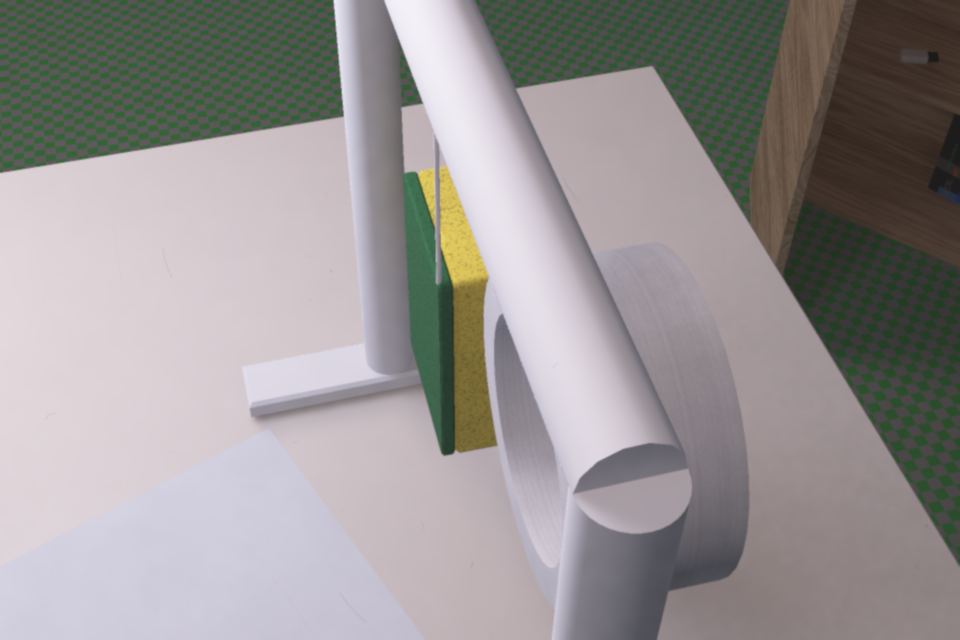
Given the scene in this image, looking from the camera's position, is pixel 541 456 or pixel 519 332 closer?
pixel 519 332

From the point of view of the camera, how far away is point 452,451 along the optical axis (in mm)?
547

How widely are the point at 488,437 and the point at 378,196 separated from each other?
0.421 feet

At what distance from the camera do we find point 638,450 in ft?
0.853

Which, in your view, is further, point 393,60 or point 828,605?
point 828,605

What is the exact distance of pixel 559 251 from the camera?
29.7cm

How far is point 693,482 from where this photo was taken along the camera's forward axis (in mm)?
326

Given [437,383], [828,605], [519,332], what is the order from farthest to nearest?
[828,605] > [437,383] > [519,332]

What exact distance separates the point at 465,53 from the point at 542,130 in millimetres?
504

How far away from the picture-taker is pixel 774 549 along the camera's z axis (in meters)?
0.628

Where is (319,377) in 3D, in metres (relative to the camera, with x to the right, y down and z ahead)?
(-0.088, 0.031, 0.684)

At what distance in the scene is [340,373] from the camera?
27.01 inches

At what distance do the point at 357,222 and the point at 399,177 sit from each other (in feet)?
0.116

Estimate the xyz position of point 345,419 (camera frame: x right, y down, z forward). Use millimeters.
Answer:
(-73, 54, 680)

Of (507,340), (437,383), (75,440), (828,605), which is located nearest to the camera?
(507,340)

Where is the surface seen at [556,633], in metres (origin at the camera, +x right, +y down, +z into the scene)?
(0.019, 0.078, 0.310)

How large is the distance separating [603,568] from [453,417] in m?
0.261

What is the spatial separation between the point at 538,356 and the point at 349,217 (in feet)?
1.705

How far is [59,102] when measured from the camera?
2.349 metres

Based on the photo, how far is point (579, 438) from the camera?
0.265 metres

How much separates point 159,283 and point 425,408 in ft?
0.613

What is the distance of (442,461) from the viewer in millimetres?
662
